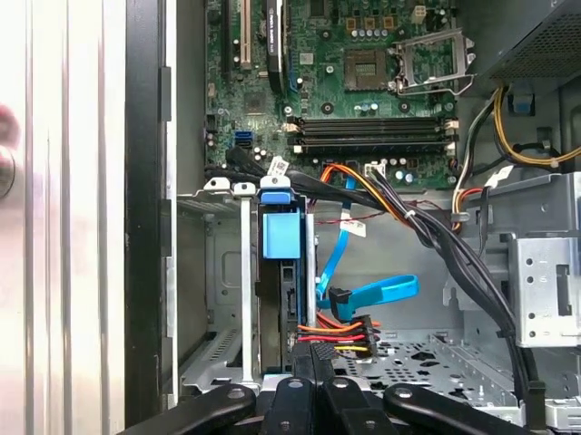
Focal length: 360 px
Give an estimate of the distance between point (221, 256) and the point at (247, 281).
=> 6.3 in.
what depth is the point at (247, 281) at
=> 8.3 in.
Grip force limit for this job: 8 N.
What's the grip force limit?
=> The grip force limit is 8 N.
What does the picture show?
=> A black gripper reaches into an open computer case with a green motherboard, bundled cables and blue plastic parts.
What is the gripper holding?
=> Nothing that can be seen.
